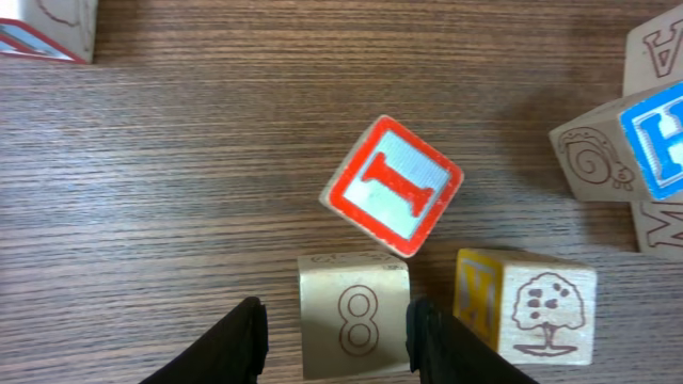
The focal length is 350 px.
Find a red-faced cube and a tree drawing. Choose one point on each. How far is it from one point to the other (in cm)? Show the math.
Red-faced cube: at (392, 187), depth ≈ 9.6 cm
Tree drawing: at (549, 304), depth ≈ 10.0 cm
Offset across the image ≈ 5.8 cm
Depth offset = 10.0 − 9.6 = 0.4 cm
Total distance = √(offset across the image² + depth offset²) = √(5.8² + 0.4²) = 5.8 cm
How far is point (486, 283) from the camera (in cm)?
10.8
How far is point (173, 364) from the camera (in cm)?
6.0
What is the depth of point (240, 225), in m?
0.122
